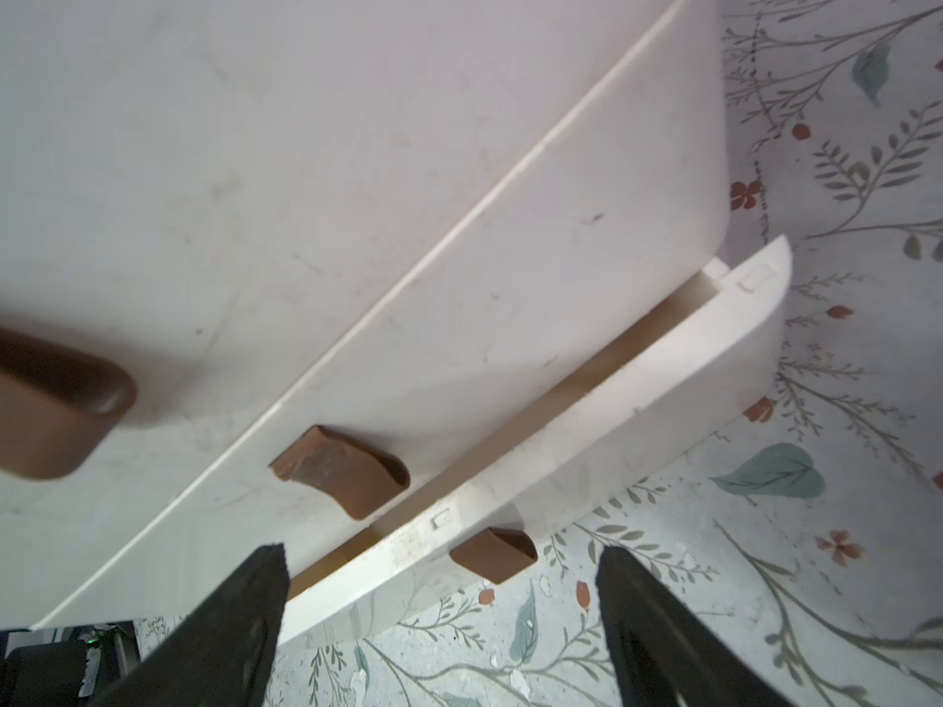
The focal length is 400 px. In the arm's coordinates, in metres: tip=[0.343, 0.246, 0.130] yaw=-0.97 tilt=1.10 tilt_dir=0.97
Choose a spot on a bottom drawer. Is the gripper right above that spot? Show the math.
Bottom drawer: pixel (586, 422)
Going straight down, the gripper lands at: (592, 579)
Offset right in the picture ≈ 0.029 m
Offset up in the picture ≈ 0.039 m
Picture right, in the arm's axes = (cos(yaw), sin(yaw)) = (cos(-0.97), sin(-0.97)) = (0.565, -0.825)
Picture up, in the arm's axes = (-sin(yaw), cos(yaw)) = (0.825, 0.565)
Move = offset right × picture right + offset up × picture up = 0.029 × (0.565, -0.825) + 0.039 × (0.825, 0.565) = (0.049, -0.002) m
Target = tip + move = (0.343, 0.246) + (0.049, -0.002) = (0.392, 0.244) m
Length of the move = √(0.049² + (-0.002)²) = 0.049 m
Lined up (within 0.02 m)? 0.049 ≥ 0.02, so no
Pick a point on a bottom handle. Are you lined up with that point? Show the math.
Bottom handle: pixel (491, 555)
Going straight down, the gripper lands at: (592, 579)
Offset right in the picture ≈ -0.022 m
Offset up in the picture ≈ 0.007 m
Picture right, in the arm's axes = (cos(yaw), sin(yaw)) = (cos(-0.97), sin(-0.97)) = (0.565, -0.825)
Picture up, in the arm's axes = (-sin(yaw), cos(yaw)) = (0.825, 0.565)
Move = offset right × picture right + offset up × picture up = -0.022 × (0.565, -0.825) + 0.007 × (0.825, 0.565) = (-0.007, 0.022) m
Target = tip + move = (0.343, 0.246) + (-0.007, 0.022) = (0.336, 0.268) m
Length of the move = √((-0.007)² + 0.022²) = 0.023 m
Lined up (within 0.02 m)? 0.023 ≥ 0.02, so no
